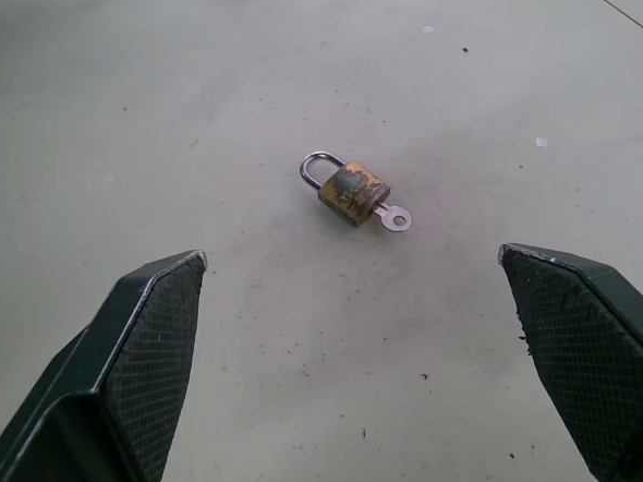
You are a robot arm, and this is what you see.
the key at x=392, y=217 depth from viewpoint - 19 cm
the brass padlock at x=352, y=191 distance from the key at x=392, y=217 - 2 cm
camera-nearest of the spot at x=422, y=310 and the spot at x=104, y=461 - the spot at x=104, y=461
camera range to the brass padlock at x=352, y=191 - 19 cm
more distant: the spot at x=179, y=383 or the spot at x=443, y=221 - the spot at x=443, y=221
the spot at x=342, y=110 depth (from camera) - 22 cm
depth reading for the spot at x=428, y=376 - 15 cm
